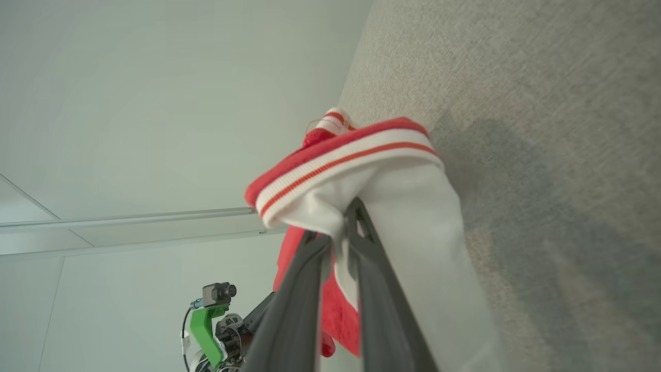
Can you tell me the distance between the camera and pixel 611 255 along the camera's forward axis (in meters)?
0.09

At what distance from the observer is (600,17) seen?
0.281 ft

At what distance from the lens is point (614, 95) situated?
86 millimetres

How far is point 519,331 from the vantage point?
5.22 inches

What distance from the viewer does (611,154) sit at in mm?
89

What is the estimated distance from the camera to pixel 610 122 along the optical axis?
8.8 centimetres

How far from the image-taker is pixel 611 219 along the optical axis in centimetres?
9.1
